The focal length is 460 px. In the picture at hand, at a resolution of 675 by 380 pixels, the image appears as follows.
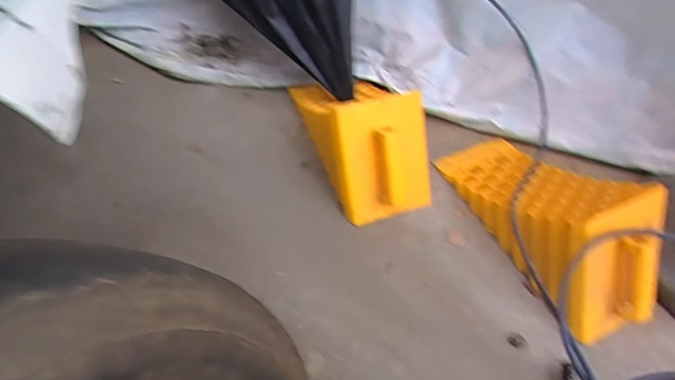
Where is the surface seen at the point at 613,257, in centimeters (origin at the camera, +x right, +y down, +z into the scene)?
(45.5, 11.1, 75.2)

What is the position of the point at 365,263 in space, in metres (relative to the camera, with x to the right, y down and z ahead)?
(0.054, 0.142, 0.883)

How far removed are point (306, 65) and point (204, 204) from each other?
37.6 centimetres

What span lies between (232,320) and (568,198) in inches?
27.31

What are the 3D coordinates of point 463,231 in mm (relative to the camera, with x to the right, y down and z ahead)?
(259, 85, 940)

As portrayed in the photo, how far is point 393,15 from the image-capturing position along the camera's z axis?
1155mm

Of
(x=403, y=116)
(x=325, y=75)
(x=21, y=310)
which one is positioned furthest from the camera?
(x=325, y=75)

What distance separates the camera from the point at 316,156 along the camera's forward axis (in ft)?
3.394

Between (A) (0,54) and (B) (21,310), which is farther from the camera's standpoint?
(A) (0,54)

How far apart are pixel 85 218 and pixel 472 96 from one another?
0.953 metres

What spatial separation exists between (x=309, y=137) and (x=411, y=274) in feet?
1.316

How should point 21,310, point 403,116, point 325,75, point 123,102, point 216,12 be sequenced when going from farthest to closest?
point 216,12 > point 123,102 > point 325,75 > point 403,116 > point 21,310

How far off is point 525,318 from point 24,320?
0.793 meters

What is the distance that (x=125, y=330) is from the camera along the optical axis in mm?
291

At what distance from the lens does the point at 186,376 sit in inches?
13.43

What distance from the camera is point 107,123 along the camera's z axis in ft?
3.519

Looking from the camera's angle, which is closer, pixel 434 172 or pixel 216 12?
pixel 434 172

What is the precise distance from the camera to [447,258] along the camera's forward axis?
0.907 meters

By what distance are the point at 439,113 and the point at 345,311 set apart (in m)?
0.556

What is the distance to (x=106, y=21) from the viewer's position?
48.30 inches

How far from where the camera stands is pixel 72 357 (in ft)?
0.856

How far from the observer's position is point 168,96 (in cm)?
114.6

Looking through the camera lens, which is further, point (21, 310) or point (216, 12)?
point (216, 12)
